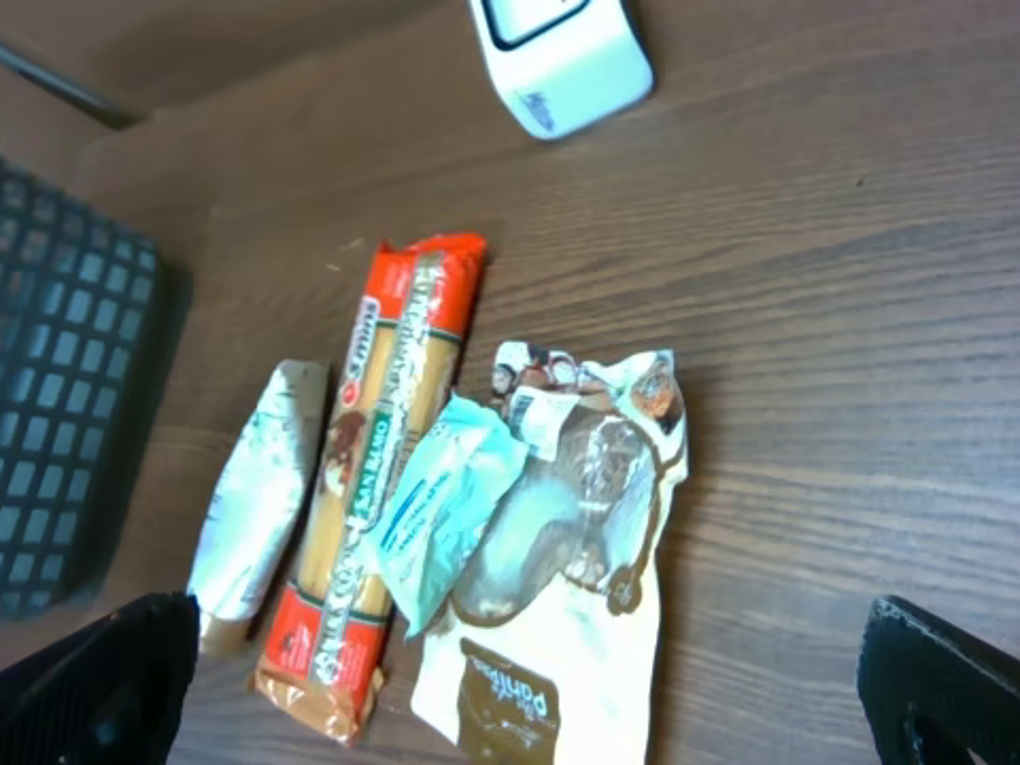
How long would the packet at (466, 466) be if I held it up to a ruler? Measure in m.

0.114

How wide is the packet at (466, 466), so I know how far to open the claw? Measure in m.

0.054

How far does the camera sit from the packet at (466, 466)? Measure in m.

0.376

